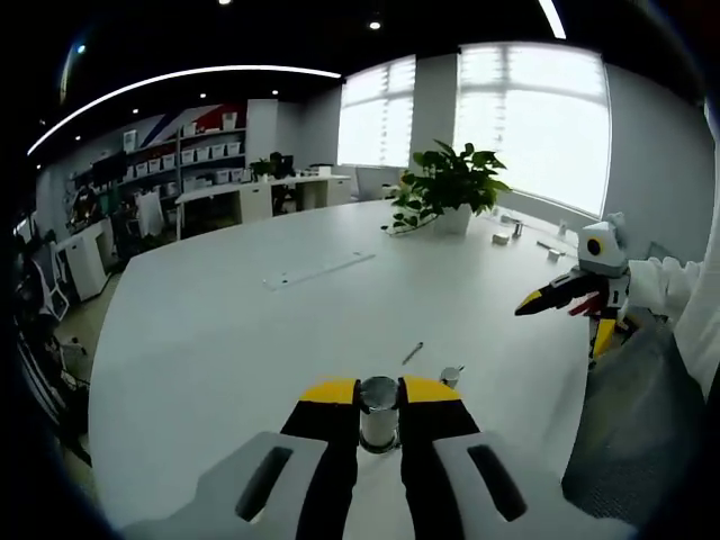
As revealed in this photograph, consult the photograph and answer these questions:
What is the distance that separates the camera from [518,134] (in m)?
1.807

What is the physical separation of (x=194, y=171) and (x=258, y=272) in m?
5.010

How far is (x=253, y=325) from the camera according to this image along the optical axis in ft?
1.169

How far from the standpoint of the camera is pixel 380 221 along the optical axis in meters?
0.982

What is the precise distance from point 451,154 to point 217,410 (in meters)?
0.977

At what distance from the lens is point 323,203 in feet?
10.833

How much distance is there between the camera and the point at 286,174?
3348 mm

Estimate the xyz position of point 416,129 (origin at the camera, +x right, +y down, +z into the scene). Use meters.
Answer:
(0.546, -1.875, 2.659)

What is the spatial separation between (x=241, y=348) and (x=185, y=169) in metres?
5.255

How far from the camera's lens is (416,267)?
595 mm

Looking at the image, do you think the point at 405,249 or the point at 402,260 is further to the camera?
the point at 405,249

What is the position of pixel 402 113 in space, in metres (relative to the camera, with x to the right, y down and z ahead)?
(0.394, -2.312, 2.841)

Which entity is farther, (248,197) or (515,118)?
(248,197)

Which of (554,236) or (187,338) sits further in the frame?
(554,236)

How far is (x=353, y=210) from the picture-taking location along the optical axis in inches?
44.85

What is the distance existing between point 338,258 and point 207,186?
4.879 meters

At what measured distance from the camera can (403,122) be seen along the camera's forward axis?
288.0cm

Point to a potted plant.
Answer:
[444,186]
